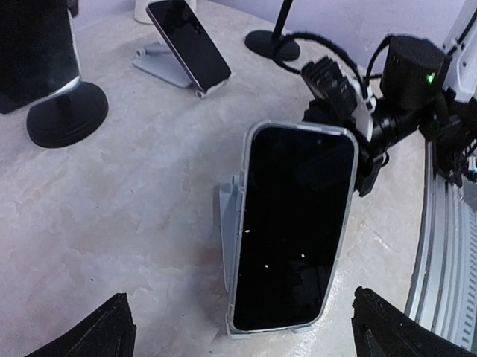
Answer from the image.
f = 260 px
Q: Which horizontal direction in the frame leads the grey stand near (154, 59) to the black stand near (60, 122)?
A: left
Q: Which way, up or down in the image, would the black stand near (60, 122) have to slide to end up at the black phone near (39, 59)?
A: up
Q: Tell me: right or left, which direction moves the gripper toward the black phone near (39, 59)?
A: left
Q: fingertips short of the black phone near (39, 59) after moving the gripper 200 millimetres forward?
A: no
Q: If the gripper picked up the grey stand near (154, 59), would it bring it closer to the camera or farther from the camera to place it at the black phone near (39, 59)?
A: closer
